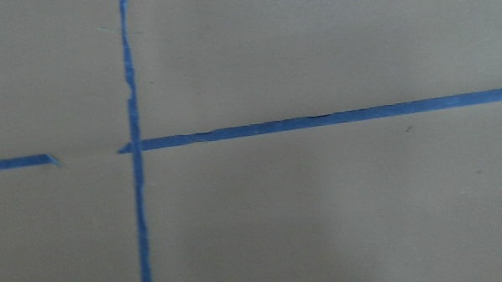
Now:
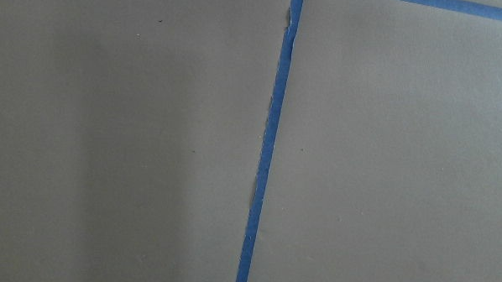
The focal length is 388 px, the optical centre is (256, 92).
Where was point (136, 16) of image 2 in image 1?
[408, 175]
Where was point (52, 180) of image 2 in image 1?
out of view
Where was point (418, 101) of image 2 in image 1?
out of view
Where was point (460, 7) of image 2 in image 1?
out of view
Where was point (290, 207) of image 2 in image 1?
out of view
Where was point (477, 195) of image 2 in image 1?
out of view
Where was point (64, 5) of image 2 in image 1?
[337, 184]
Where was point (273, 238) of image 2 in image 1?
out of view
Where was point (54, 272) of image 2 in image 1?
out of view
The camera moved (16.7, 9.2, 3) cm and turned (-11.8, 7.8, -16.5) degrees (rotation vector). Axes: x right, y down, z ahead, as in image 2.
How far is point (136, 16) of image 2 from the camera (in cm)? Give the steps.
Same point in image 1: (408, 175)
Lens distortion: small
Corrected for the turn = (408, 175) rotated by (11.8, -7.8, 16.5) degrees = (330, 123)
Shift in x = 330 - 136 = 194 px
Pixels from centre = 330 - 256 = 74 px
Depth = (focal length × move right - pixels from centre × move ahead) / shift = (388 × 16.7 - 74 × 3) / 194 = (6479.6 - 222) / 194 = 6257.6 / 194 = 32.3 cm
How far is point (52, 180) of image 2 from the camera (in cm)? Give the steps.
Same point in image 1: out of view, so can't triangulate
Depth by eye ≈ 33.7 cm
